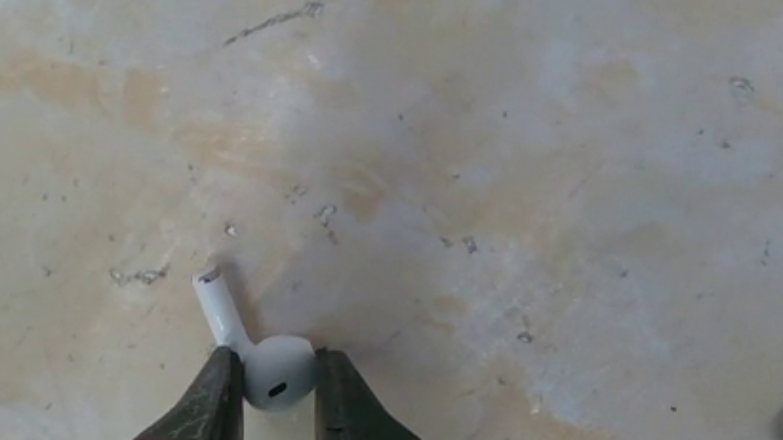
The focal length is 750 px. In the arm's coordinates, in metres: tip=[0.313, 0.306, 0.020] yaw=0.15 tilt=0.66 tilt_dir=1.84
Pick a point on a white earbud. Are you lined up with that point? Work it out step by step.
White earbud: at (273, 368)
Where the gripper would land if lowered vertically: (288, 360)
Gap right in the image ~ -0.003 m
Gap up in the image ~ -0.002 m
Image right, in the arm's axes = (cos(yaw), sin(yaw)) = (cos(0.15), sin(0.15)) = (0.989, 0.149)
Image up, in the arm's axes = (-sin(yaw), cos(yaw)) = (-0.149, 0.989)
Move = gap right * image right + gap up * image up = -0.003 * (0.989, 0.149) + (-0.002) * (-0.149, 0.989) = (-0.003, -0.002) m
Target = tip + move = (0.313, 0.306) + (-0.003, -0.002) = (0.310, 0.304) m
Length of the move = sqrt((-0.003)**2 + (-0.002)**2) = 0.004 m
Lined up (within 0.02 m)? 0.004 < 0.02, so yes
